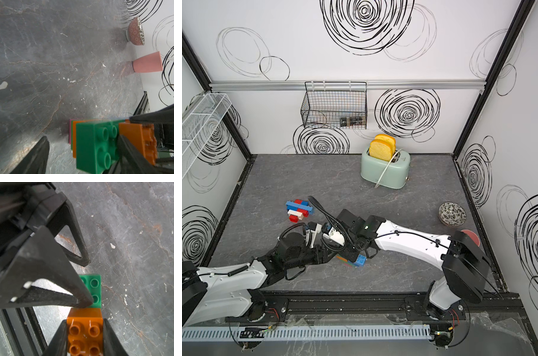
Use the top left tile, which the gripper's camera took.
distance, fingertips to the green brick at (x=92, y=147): 1.5 centimeters
